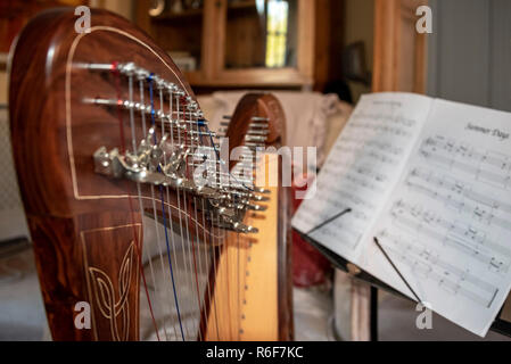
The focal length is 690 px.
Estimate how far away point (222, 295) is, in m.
1.040
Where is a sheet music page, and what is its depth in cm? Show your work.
Pixel: (361, 170)
Edge pixels: (322, 242), (406, 94)
Apparent size = sqrt((406 - 322)^2 + (242 - 94)^2) = 170 px
True size: about 27.0 cm
Depth = focal length * true size / apparent size = 690 * 27.0 / 170 = 109.6 cm
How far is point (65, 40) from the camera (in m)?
0.594
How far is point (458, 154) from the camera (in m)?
0.957
